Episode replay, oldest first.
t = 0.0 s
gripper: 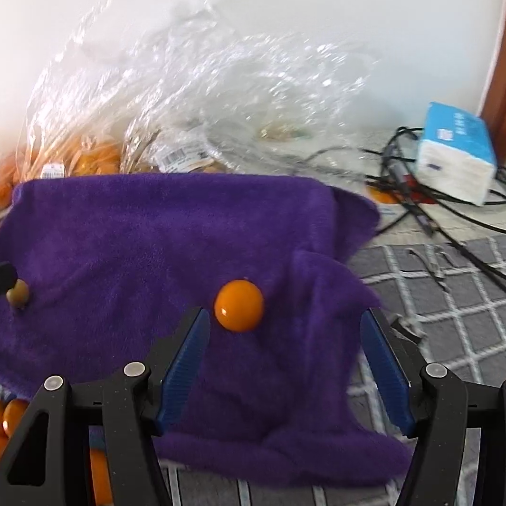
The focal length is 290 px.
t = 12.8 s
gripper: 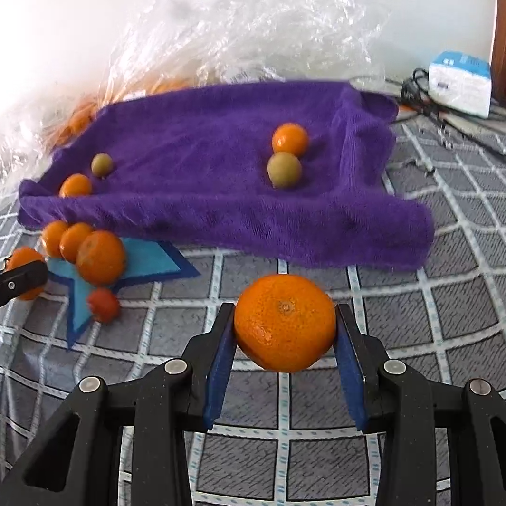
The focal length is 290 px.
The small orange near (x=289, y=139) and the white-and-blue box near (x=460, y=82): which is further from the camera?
The white-and-blue box
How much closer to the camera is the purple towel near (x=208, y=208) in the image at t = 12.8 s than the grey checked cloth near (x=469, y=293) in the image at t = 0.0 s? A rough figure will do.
3 cm
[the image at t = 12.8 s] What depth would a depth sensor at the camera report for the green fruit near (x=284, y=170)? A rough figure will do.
Roughly 21 cm
